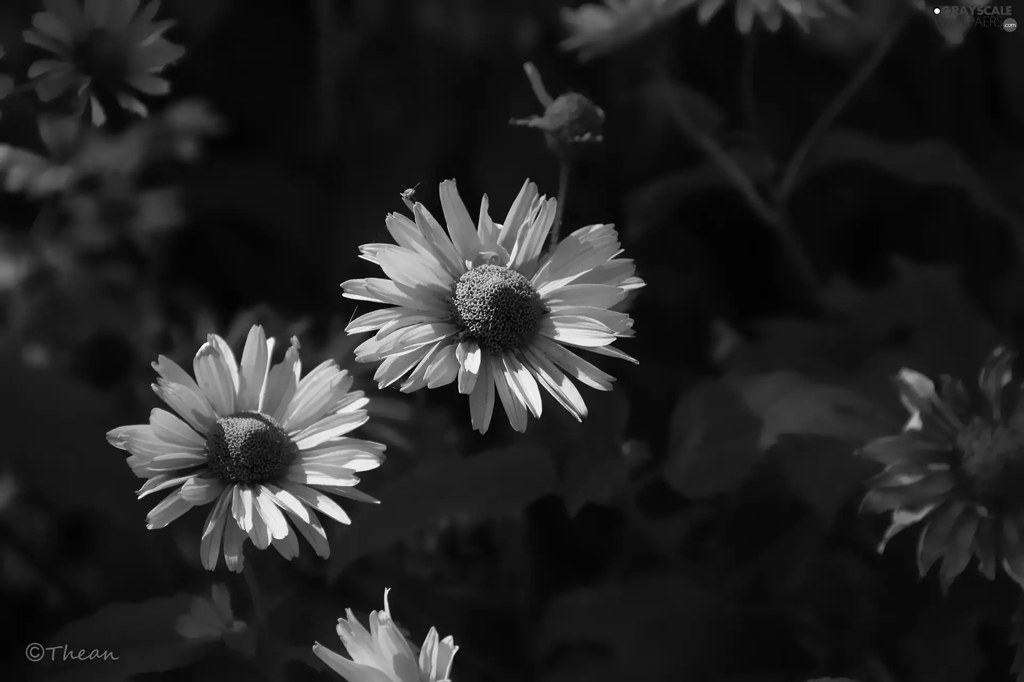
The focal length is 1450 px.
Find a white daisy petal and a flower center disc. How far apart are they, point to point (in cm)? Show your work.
White daisy petal: pixel (254, 368), depth ≈ 32.1 cm
Flower center disc: pixel (496, 308), depth ≈ 31.9 cm
Gap in the image plane ≈ 5.5 cm
Depth gap = 32.1 - 31.9 = 0.2 cm
Distance = sqrt(gap in the image plane^2 + depth gap^2) = sqrt(5.5^2 + 0.2^2) = 5.5 cm
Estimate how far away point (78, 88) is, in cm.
34.0
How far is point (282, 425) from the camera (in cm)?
32.1
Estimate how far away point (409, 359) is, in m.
0.311
